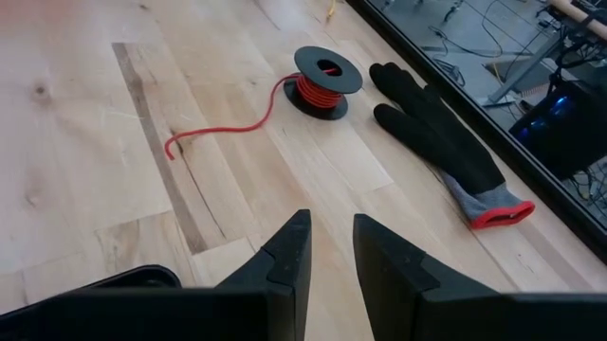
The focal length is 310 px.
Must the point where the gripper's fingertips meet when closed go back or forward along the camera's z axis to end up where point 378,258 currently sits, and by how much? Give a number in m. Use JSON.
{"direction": "back", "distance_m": 0.030}

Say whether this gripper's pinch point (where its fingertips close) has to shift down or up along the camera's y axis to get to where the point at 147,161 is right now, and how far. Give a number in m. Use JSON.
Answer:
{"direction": "up", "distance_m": 0.025}

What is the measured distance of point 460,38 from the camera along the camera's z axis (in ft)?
10.433

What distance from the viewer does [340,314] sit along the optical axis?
0.587 feet

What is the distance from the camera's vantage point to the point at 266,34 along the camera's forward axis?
1.131 ft

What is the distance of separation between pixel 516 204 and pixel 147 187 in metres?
0.305

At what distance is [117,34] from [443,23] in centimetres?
375.1

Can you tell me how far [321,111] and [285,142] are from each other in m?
0.061

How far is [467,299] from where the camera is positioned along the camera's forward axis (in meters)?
0.046

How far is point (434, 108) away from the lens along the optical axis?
339mm

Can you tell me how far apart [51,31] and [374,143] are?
0.912 ft

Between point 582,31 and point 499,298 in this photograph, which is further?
point 582,31

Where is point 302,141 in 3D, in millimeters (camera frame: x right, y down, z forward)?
(-2, -25, 257)

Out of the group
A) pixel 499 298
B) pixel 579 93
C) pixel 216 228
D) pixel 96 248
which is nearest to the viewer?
pixel 499 298

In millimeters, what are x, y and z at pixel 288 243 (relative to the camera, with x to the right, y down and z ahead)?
(-4, 18, 78)

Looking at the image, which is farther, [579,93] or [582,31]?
[579,93]

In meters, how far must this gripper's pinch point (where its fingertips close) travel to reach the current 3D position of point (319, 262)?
0.094

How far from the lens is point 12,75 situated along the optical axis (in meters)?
0.199

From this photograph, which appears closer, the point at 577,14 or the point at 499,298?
the point at 499,298

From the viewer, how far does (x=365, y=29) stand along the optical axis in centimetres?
45.4

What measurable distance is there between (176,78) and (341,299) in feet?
0.691

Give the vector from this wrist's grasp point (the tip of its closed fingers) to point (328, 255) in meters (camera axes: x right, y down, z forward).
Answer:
(0.005, 0.036, 0.091)

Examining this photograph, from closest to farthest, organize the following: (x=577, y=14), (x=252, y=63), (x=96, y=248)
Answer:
1. (x=96, y=248)
2. (x=252, y=63)
3. (x=577, y=14)

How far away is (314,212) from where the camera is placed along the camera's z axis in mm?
217

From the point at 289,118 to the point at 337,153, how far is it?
0.052 m

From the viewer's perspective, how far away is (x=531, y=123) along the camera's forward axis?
2091mm

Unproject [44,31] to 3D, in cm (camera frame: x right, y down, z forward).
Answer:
(-19.7, -10.6, 23.1)
